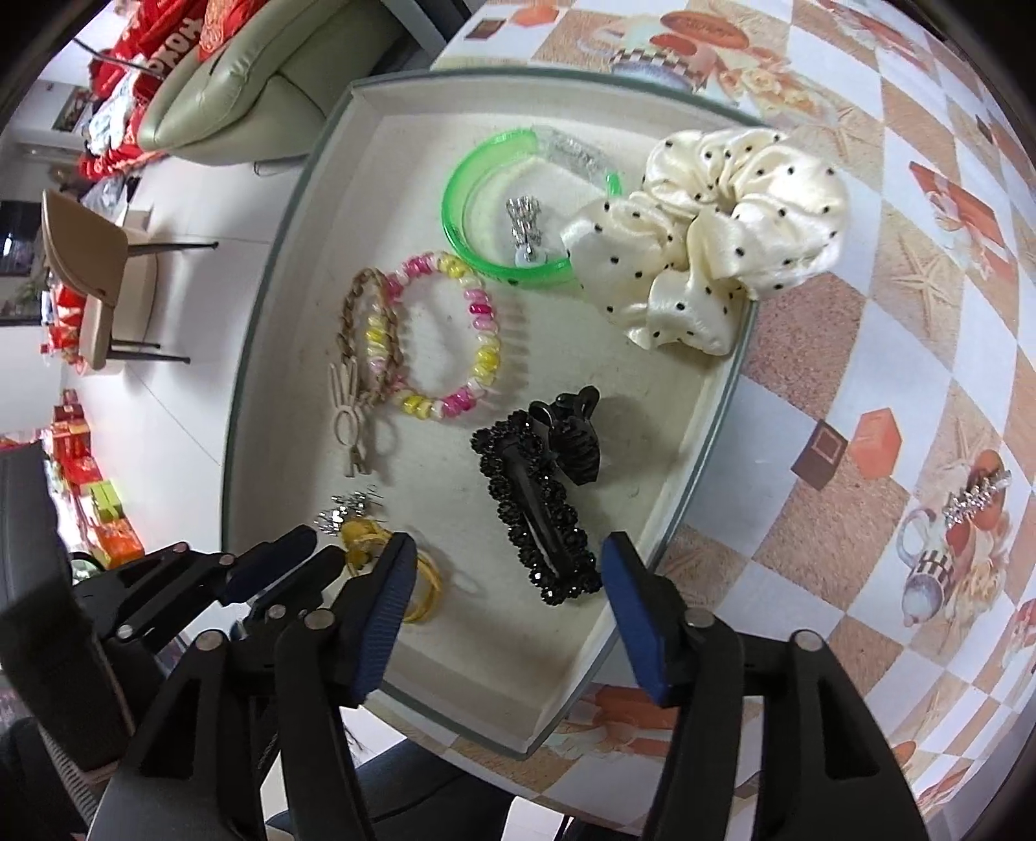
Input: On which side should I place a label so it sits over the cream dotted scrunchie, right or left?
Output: Right
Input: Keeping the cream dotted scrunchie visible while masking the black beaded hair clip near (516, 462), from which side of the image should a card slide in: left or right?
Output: Left
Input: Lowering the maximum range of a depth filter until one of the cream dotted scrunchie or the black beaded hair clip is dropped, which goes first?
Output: The black beaded hair clip
